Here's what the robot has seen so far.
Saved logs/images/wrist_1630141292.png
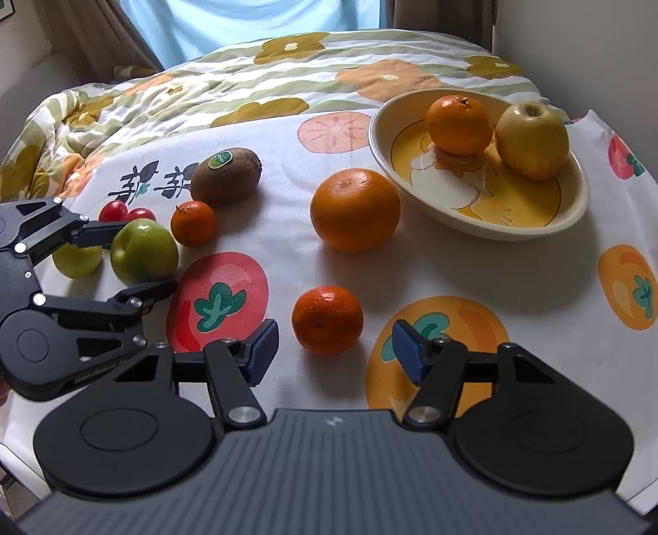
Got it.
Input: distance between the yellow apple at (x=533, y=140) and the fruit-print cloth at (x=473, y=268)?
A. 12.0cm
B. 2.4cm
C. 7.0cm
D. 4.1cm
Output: A. 12.0cm
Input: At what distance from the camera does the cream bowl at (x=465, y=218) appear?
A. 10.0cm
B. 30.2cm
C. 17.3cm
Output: C. 17.3cm
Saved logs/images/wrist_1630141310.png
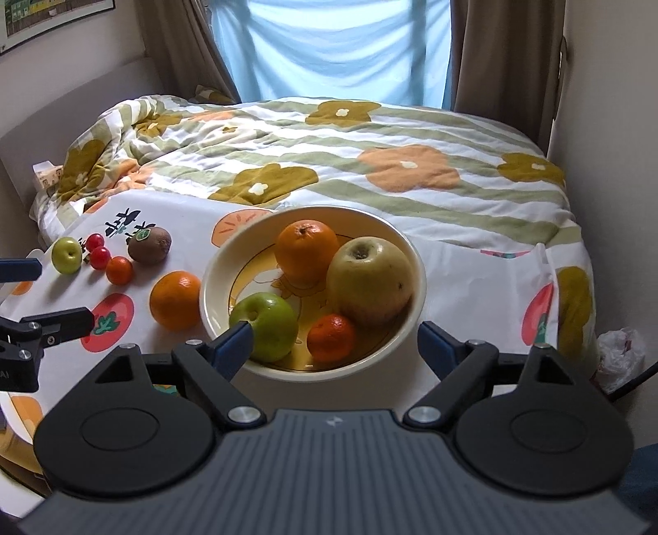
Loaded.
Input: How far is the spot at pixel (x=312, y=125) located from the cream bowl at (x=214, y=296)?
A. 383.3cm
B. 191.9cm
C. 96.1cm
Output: C. 96.1cm
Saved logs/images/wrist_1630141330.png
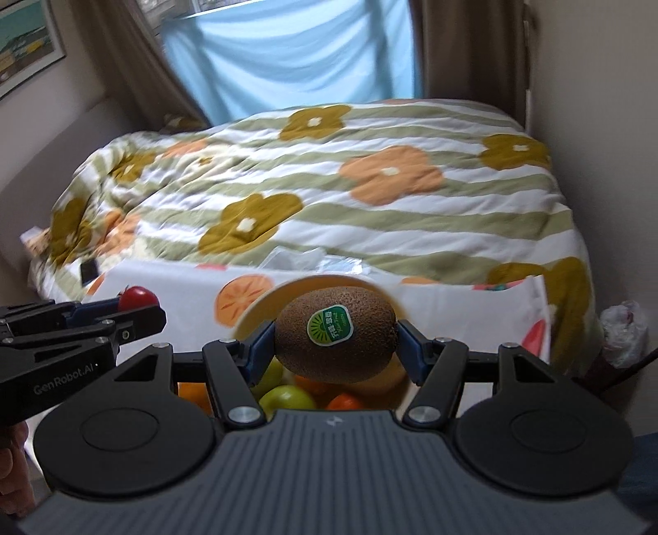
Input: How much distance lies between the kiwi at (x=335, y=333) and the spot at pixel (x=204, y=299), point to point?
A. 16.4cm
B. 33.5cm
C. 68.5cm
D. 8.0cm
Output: B. 33.5cm
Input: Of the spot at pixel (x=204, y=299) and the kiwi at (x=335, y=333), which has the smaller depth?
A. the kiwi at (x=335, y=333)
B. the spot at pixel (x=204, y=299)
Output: A. the kiwi at (x=335, y=333)
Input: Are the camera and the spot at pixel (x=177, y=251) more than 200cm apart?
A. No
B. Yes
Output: A. No
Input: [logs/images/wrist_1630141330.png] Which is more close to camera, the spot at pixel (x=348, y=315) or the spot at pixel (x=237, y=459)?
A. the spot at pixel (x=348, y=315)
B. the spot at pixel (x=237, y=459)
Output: B. the spot at pixel (x=237, y=459)
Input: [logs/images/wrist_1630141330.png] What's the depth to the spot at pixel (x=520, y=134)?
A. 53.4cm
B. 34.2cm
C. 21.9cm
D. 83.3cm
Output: D. 83.3cm
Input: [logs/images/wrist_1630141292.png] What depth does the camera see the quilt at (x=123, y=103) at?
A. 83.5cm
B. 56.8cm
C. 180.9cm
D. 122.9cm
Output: A. 83.5cm
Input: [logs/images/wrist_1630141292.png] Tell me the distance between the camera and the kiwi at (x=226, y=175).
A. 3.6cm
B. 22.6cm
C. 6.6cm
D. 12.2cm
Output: B. 22.6cm
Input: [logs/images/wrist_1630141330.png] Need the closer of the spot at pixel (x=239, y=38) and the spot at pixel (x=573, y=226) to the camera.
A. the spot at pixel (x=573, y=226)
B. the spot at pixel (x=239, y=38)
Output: A. the spot at pixel (x=573, y=226)
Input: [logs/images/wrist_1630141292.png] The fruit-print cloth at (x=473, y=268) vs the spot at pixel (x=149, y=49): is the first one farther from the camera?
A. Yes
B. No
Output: B. No
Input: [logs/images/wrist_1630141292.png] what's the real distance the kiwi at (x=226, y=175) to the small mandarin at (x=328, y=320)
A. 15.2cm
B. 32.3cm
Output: A. 15.2cm
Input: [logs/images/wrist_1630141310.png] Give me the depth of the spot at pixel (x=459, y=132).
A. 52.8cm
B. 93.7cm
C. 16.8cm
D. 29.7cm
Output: B. 93.7cm
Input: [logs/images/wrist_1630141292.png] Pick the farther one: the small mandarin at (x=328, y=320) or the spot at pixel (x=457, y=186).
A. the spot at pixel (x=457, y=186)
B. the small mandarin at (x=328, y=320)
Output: A. the spot at pixel (x=457, y=186)
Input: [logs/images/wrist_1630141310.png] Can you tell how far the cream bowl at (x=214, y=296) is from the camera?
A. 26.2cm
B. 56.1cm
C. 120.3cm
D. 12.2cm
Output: A. 26.2cm
